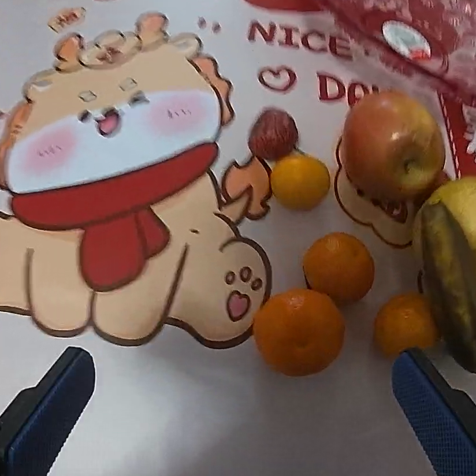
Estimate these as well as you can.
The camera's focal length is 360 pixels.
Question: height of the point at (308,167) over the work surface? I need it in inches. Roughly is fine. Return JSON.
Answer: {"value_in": 1}

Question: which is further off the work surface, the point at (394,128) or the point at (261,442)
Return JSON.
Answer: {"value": "point at (394,128)"}

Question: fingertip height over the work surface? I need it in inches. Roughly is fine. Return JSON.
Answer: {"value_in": 3}

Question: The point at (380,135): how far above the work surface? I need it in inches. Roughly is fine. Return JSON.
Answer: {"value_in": 2}

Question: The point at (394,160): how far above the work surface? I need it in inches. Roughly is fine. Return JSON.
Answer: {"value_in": 2}

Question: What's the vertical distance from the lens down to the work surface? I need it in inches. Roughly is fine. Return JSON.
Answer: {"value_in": 8}

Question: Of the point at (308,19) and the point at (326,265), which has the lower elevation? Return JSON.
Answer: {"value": "point at (308,19)"}

